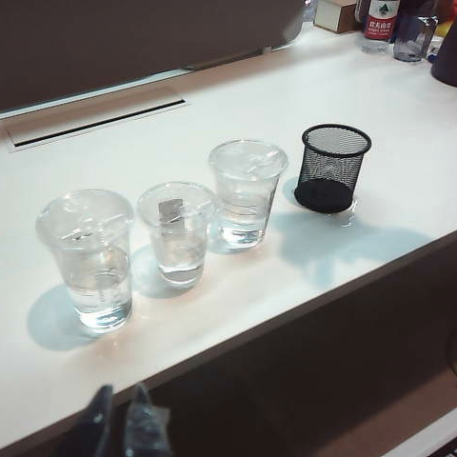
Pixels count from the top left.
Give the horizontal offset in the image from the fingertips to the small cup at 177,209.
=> Just about 20 mm to the right.
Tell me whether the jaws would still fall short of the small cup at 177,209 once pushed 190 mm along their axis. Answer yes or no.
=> yes
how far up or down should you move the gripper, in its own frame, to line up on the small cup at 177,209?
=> You'd move 140 mm down.
